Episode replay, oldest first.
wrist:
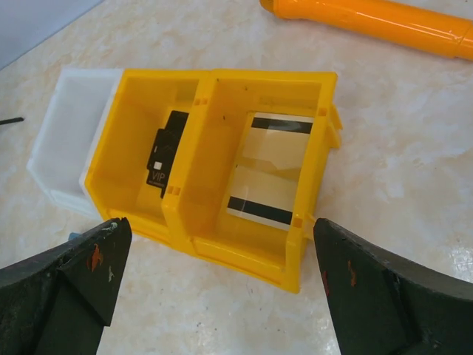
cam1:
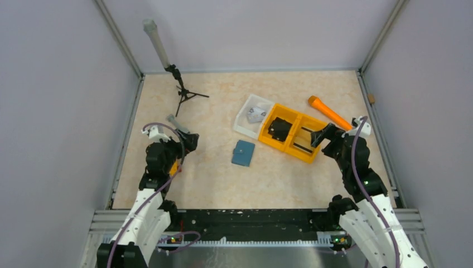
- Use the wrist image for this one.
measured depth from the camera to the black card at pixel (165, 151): 40 cm
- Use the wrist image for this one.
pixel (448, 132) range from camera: 28 cm
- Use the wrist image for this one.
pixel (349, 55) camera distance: 34 cm
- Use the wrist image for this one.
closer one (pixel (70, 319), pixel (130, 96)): pixel (70, 319)
